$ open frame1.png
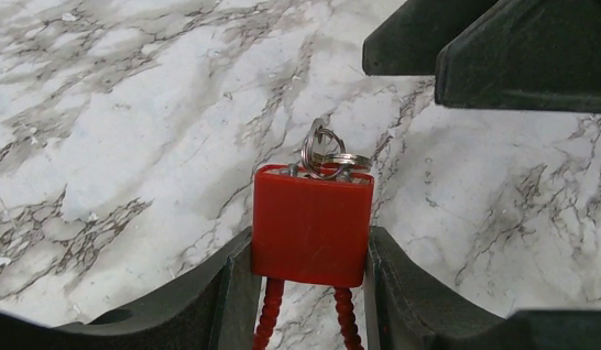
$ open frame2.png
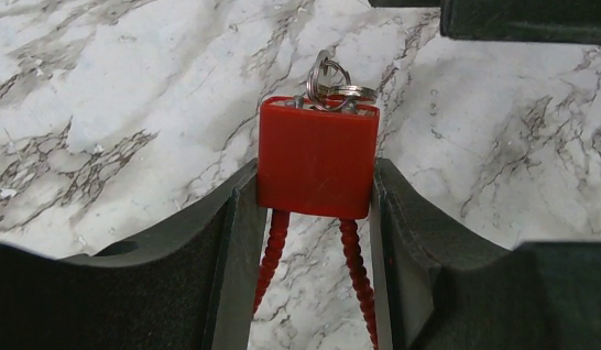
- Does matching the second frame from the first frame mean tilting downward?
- yes
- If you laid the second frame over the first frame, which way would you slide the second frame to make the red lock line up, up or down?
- down
